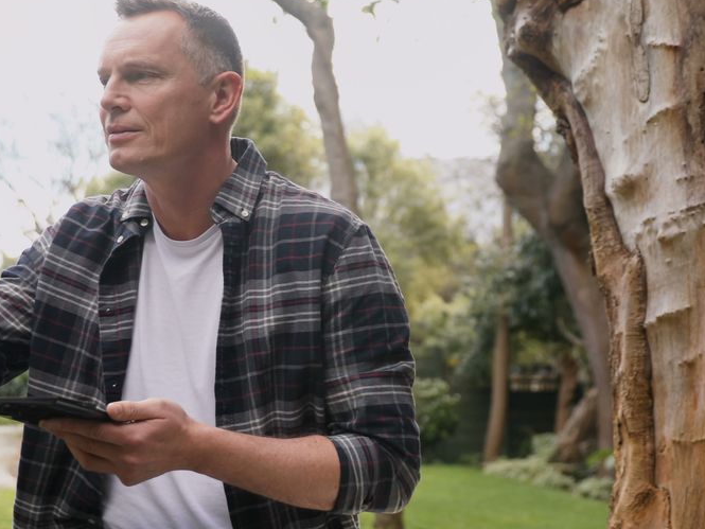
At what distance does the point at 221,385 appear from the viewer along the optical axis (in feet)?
6.56

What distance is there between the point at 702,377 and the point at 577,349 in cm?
1448

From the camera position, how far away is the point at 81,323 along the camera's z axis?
2.15 meters

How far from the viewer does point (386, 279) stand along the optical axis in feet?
6.68

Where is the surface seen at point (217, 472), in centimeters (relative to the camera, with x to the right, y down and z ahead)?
(-21, 33, 173)

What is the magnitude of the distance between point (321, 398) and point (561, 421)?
1567 cm

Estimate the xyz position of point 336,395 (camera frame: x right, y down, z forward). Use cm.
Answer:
(-3, 24, 198)

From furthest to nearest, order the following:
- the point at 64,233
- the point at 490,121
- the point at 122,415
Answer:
the point at 490,121
the point at 64,233
the point at 122,415

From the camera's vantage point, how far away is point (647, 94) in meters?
1.92

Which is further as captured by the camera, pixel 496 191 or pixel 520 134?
pixel 496 191

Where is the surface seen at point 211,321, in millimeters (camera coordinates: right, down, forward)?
(-272, 110, 2097)

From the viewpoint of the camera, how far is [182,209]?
220cm

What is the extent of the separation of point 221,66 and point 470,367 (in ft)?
53.4

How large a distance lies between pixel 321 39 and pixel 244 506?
566cm

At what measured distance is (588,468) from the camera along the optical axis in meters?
14.5

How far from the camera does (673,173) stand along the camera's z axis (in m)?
1.88

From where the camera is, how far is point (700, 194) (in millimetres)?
1848

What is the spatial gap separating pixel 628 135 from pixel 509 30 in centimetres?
38

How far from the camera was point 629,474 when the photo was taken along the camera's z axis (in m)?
1.94

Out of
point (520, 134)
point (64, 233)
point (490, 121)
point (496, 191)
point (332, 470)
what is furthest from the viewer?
point (496, 191)

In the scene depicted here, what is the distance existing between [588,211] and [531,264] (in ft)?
44.5

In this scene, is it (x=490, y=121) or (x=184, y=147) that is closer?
(x=184, y=147)

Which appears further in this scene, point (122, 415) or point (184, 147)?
point (184, 147)
